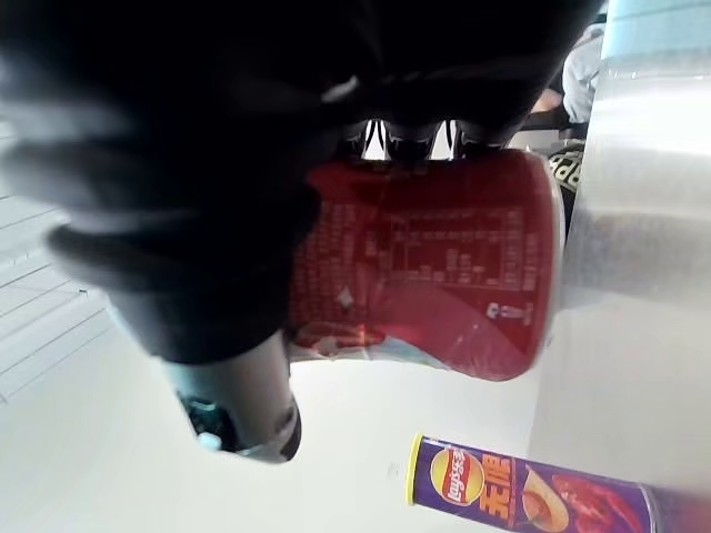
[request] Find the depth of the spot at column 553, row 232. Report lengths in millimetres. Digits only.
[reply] 82
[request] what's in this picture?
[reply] a dark gripper is up close with a red package covered in pale print, and a purple lay's can is near the bottom.
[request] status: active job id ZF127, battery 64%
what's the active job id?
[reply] the active job id is ZF127.
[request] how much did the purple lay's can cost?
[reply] can't tell the price from the photo.
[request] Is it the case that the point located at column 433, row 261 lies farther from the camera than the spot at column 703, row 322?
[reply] Nope
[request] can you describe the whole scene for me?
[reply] a blurry black gripper fills the upper left, right next to a red package with small pale print on it. a purple lay's can with a yellow rim sits at the lower right on a pale surface. there's a shiny silvery surface along the right side, and the view looks turned sideways.
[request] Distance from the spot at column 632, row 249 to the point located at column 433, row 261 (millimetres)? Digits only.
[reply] 393
